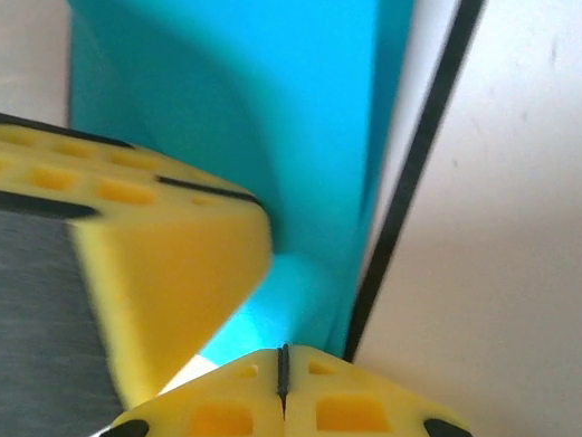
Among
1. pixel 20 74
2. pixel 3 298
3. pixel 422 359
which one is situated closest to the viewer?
pixel 3 298

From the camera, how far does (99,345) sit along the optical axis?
6.7 centimetres

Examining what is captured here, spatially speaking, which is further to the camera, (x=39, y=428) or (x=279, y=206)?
(x=279, y=206)

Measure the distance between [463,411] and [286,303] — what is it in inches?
1.57

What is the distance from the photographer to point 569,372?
72mm

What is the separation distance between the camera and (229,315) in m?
0.085

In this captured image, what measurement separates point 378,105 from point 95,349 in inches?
2.40

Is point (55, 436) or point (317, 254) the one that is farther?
point (317, 254)

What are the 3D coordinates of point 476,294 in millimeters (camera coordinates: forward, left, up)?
(77, -32, -13)

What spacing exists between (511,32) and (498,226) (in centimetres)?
3.0

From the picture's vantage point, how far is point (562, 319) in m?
0.071

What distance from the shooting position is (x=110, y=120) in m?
0.117

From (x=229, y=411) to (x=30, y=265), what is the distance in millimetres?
38

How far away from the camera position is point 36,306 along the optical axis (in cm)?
6.2

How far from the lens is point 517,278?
0.073 m

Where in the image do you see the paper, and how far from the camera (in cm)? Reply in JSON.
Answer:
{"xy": [298, 105], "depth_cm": 8.3}

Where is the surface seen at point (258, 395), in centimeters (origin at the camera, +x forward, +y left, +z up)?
(7.1, 0.5, -2.8)

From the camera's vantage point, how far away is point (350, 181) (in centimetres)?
8.3
